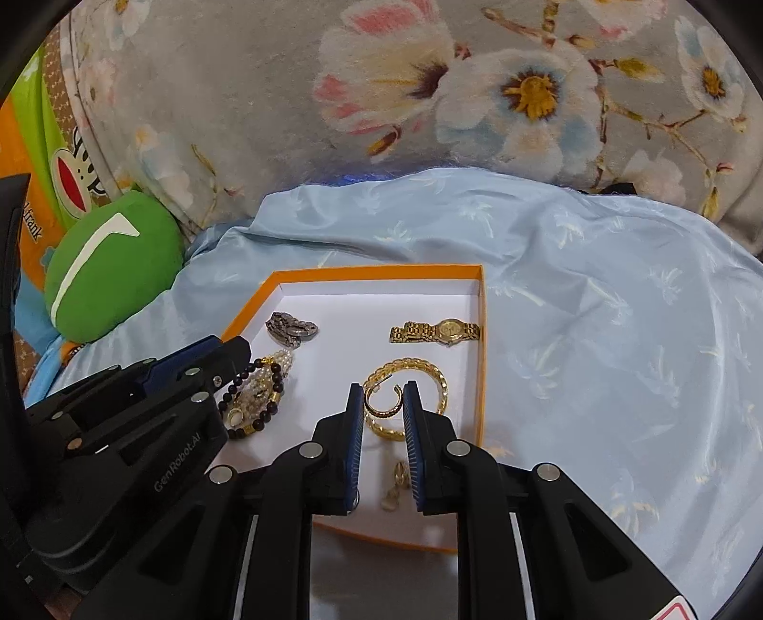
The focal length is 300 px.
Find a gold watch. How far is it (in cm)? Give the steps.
Pixel: (448, 332)
Edges: (390, 331), (479, 331)
Size in the image = 479 - 390 = 89 px
True size ~ 6.8 cm
Distance from the camera = focal length * true size / size in the image = 300 * 6.8 / 89 = 22.9 cm
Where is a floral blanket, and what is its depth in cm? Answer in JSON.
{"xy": [218, 106], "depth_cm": 28.4}
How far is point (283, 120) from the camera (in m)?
0.309
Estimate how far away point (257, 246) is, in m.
0.371
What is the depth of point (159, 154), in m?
0.334
